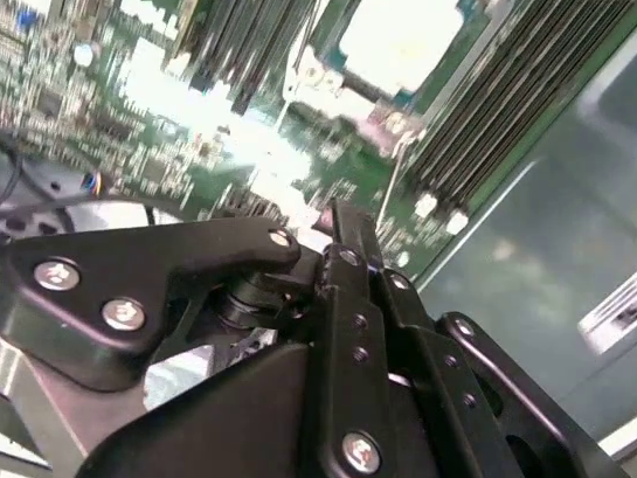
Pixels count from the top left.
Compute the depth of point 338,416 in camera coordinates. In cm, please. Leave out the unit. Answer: 6.6
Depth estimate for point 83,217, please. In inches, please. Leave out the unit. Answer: 11.1
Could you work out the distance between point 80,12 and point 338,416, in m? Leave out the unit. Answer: 0.224
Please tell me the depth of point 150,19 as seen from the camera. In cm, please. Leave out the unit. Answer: 21.2
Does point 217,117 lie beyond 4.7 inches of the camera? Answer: Yes
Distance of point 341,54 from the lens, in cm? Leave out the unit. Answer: 21.4
